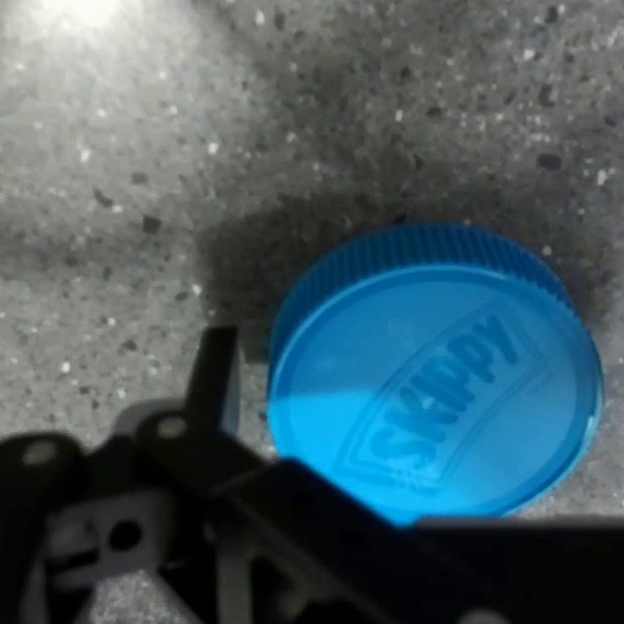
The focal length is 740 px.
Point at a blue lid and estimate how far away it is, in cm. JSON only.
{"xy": [435, 378], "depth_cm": 15.4}
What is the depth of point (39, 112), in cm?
14.8
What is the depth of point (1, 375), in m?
0.177
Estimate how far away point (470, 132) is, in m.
0.147
